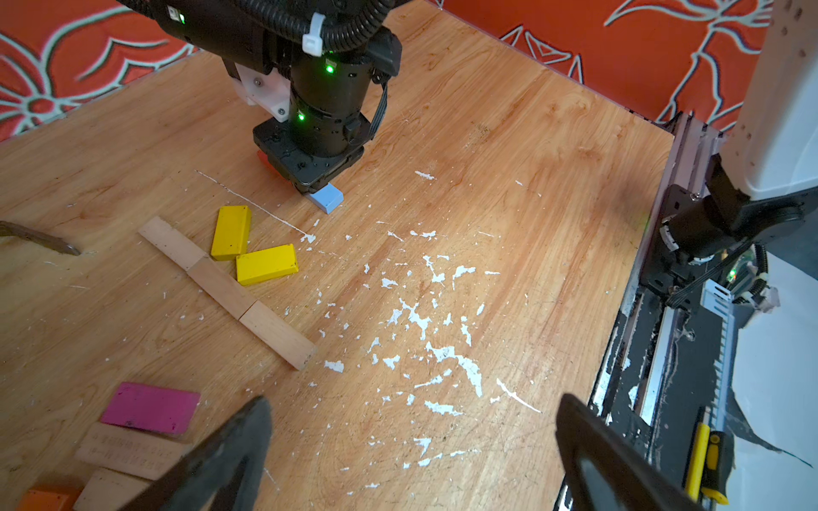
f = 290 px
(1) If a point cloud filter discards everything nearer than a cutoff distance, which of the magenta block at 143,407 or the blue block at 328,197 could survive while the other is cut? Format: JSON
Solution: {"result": "the blue block"}
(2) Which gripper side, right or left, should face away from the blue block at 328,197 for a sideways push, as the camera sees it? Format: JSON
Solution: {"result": "right"}
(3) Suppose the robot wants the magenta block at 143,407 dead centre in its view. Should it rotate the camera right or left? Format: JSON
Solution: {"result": "left"}
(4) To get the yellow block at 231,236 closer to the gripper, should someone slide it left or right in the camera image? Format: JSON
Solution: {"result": "right"}
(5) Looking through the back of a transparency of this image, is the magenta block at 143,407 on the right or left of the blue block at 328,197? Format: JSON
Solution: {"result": "right"}
